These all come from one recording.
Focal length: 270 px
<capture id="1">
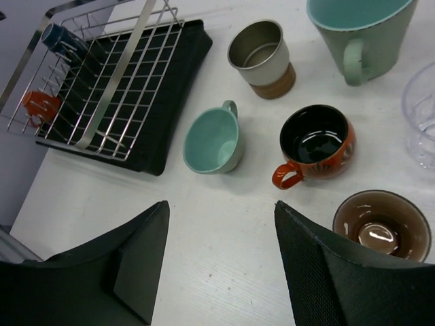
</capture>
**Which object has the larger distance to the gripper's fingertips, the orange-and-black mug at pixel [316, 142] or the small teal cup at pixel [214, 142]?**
the small teal cup

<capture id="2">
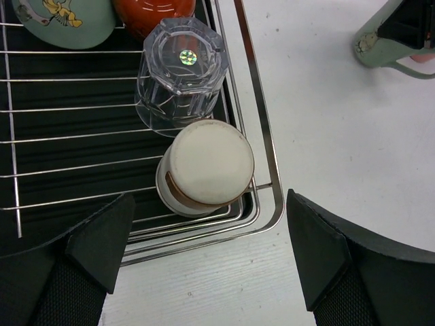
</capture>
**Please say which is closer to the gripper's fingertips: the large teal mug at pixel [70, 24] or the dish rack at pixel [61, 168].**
the dish rack

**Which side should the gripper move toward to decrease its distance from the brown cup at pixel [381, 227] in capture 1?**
right

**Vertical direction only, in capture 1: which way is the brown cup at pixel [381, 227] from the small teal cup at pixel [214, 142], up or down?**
down

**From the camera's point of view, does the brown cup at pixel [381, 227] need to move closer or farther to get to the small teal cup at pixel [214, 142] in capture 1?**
farther

